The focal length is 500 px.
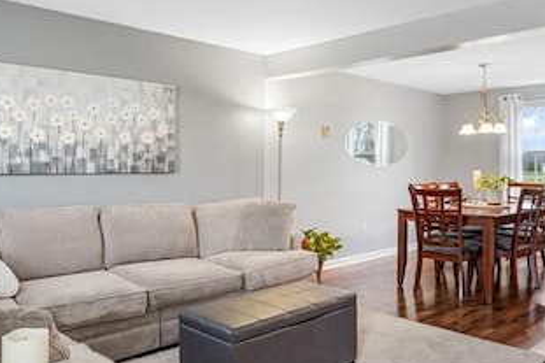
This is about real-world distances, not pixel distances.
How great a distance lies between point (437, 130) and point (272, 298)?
17.9 feet

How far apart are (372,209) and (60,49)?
4167 mm

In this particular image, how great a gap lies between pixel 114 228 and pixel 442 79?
454 cm

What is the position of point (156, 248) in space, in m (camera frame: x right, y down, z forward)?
(-0.87, 0.51, 3.91)

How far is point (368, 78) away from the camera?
247 inches

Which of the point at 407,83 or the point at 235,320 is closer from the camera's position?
the point at 235,320

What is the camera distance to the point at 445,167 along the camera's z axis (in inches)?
297

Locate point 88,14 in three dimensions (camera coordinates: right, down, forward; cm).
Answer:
(-138, -127, 386)

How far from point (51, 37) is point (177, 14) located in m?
0.93

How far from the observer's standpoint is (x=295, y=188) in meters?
5.50

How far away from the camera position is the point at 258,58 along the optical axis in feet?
16.7

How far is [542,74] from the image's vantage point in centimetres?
582

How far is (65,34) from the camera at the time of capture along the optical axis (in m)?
3.84

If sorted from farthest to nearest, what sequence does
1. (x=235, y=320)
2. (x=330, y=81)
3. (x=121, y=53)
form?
1. (x=330, y=81)
2. (x=121, y=53)
3. (x=235, y=320)

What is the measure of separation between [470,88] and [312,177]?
301 centimetres

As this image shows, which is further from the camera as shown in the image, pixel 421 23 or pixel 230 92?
pixel 230 92

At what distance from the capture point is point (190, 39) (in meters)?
4.50

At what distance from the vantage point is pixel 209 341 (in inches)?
97.5

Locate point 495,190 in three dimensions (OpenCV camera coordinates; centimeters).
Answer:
(282, 11, 605)

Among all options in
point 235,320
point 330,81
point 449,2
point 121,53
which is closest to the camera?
point 235,320

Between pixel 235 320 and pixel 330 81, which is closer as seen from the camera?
pixel 235 320

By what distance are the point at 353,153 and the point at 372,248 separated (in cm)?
130

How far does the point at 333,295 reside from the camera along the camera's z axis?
292cm
